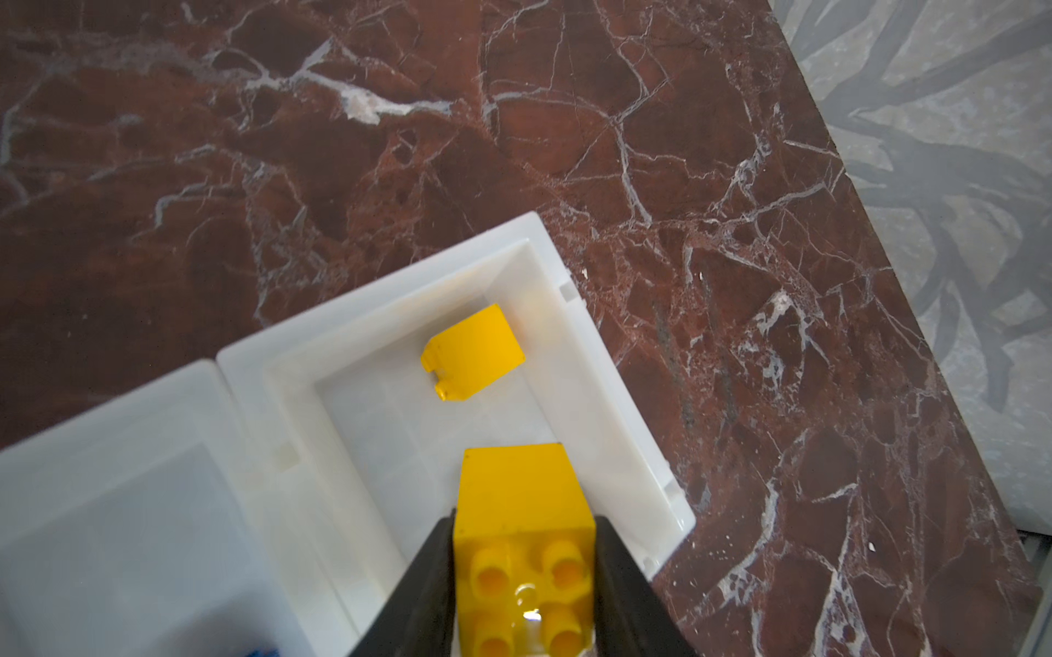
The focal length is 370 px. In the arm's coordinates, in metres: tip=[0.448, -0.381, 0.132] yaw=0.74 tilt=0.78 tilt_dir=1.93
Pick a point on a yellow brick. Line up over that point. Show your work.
Yellow brick: at (524, 528)
Spot straight below the gripper: (523, 535)
Error right in the picture ≈ -0.005 m
Error up in the picture ≈ 0.006 m
Picture right, in the arm's axes = (cos(yaw), sin(yaw)) = (cos(0.74), sin(0.74)) = (0.738, 0.674)
Picture up, in the arm's axes = (-sin(yaw), cos(yaw)) = (-0.674, 0.738)
Move = error right · picture right + error up · picture up = -0.005 · (0.738, 0.674) + 0.006 · (-0.674, 0.738) = (-0.008, 0.001) m
New position = tip + move = (0.448, -0.381) + (-0.008, 0.001) = (0.440, -0.380) m
Distance to move = √((-0.008)² + 0.001²) = 0.008 m
Lined up already (within 0.02 m)? 0.008 < 0.02, so yes
